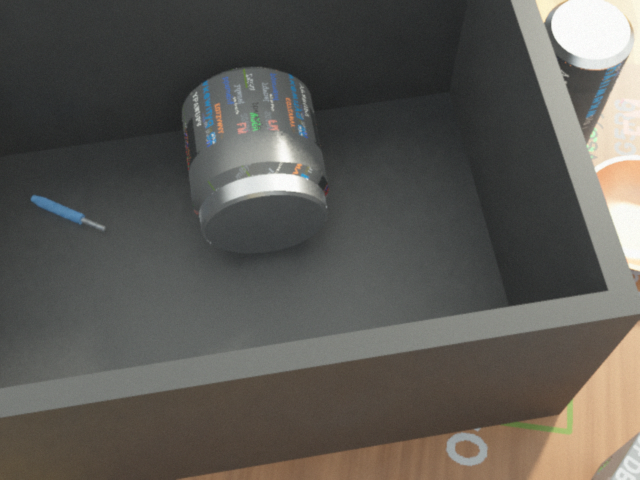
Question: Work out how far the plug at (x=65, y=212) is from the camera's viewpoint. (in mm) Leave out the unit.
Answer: 618

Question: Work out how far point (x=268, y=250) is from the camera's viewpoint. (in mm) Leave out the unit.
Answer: 603

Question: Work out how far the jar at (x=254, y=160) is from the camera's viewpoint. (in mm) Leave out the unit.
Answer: 541

